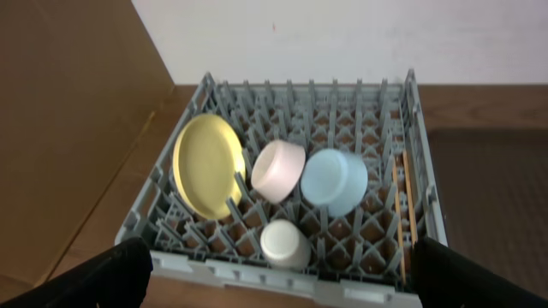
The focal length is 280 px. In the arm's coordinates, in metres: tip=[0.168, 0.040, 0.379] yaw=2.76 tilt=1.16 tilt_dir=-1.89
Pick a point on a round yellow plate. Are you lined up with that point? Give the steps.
Round yellow plate: pixel (208, 157)
Where the gripper would land if lowered vertically: below the picture
Gap right in the picture ~ -0.163 m
Gap up in the picture ~ 0.282 m
Picture right, in the arm's axes = (cos(yaw), sin(yaw)) = (cos(2.76), sin(2.76)) = (-0.928, 0.372)
Picture up, in the arm's axes = (-sin(yaw), cos(yaw)) = (-0.372, -0.928)
Move = gap right * picture right + gap up * picture up = -0.163 * (-0.928, 0.372) + 0.282 * (-0.372, -0.928) = (0.046, -0.322) m
New position = tip + move = (0.168, 0.040) + (0.046, -0.322) = (0.214, -0.282) m
Distance to move = sqrt(0.046**2 + (-0.322)**2) = 0.325 m
Lined up (within 0.02 m)? 0.325 >= 0.02, so no
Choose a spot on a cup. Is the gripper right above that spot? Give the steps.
Cup: pixel (334, 180)
Where the gripper would land if lowered vertically: below the picture
Gap right in the picture ~ 0.054 m
Gap up in the picture ~ 0.215 m
Picture right, in the arm's axes = (cos(yaw), sin(yaw)) = (cos(2.76), sin(2.76)) = (-0.928, 0.372)
Picture up, in the arm's axes = (-sin(yaw), cos(yaw)) = (-0.372, -0.928)
Move = gap right * picture right + gap up * picture up = 0.054 * (-0.928, 0.372) + 0.215 * (-0.372, -0.928) = (-0.130, -0.179) m
New position = tip + move = (0.168, 0.040) + (-0.130, -0.179) = (0.038, -0.139) m
Distance to move = sqrt((-0.130)**2 + (-0.179)**2) = 0.221 m
Lined up (within 0.02 m)? 0.221 >= 0.02, so no
